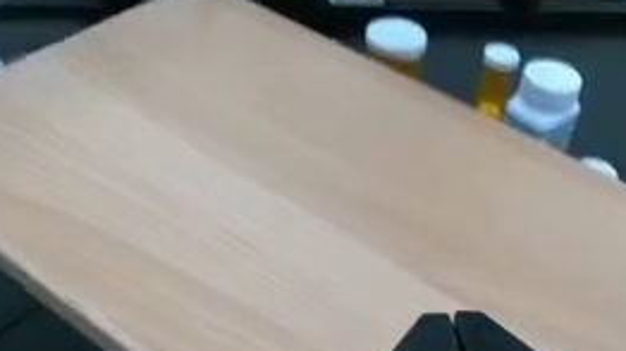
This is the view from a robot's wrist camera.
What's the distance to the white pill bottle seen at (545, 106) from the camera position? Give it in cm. 51.6
